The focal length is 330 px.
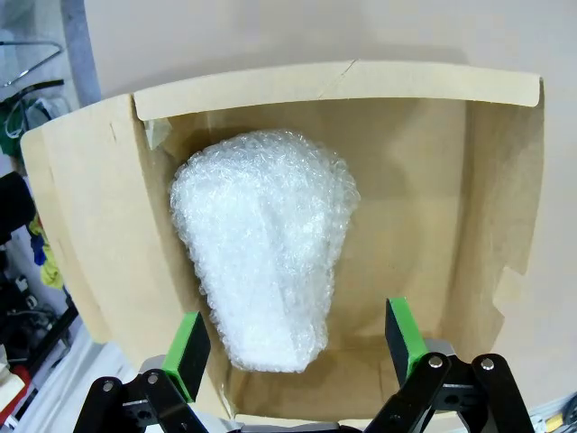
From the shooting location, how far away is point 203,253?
6.49 inches

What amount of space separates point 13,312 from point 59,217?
2.003 meters

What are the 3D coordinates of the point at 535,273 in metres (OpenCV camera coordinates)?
(0.223, 0.047, 0.238)

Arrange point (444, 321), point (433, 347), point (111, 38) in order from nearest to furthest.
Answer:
1. point (433, 347)
2. point (111, 38)
3. point (444, 321)

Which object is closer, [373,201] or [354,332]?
[373,201]

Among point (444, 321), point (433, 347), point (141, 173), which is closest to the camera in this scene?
point (433, 347)

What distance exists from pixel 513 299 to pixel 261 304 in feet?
0.482

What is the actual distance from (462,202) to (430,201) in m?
0.025

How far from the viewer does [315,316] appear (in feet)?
0.630

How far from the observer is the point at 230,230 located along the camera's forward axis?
0.155 m

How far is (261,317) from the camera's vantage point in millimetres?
177

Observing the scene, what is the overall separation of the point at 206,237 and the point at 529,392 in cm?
45.2

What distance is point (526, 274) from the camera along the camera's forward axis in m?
0.146

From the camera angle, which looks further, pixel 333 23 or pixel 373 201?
pixel 373 201

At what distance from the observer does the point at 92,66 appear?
98.5cm

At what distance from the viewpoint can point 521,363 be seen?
0.288 meters

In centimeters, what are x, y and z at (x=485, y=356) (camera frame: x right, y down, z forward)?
(6.4, 4.4, 8.8)

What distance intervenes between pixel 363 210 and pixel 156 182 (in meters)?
0.141

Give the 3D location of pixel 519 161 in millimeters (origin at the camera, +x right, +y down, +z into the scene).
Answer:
(114, -30, 135)

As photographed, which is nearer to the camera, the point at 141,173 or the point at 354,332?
the point at 141,173

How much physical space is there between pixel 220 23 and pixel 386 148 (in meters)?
0.140

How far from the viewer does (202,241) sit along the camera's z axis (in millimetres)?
161

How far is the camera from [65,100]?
103.5 cm
